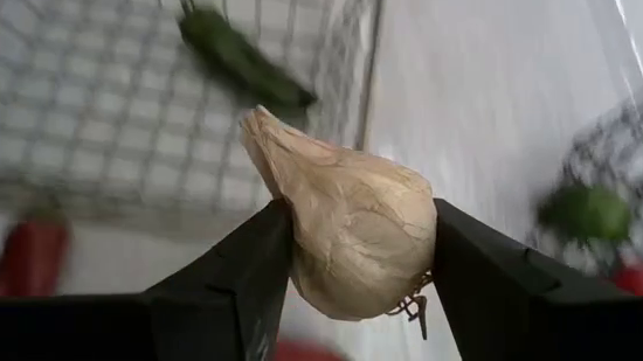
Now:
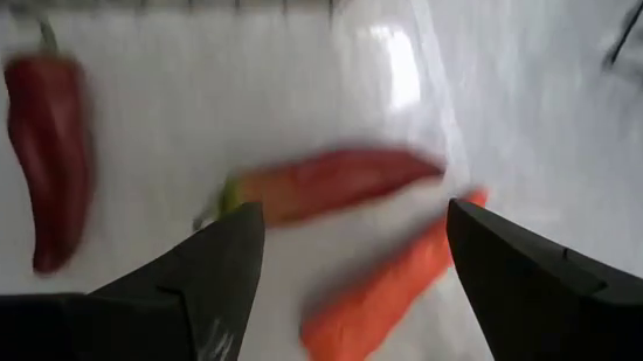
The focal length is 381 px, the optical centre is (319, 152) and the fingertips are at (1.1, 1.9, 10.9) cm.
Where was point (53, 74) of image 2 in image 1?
[46, 237]
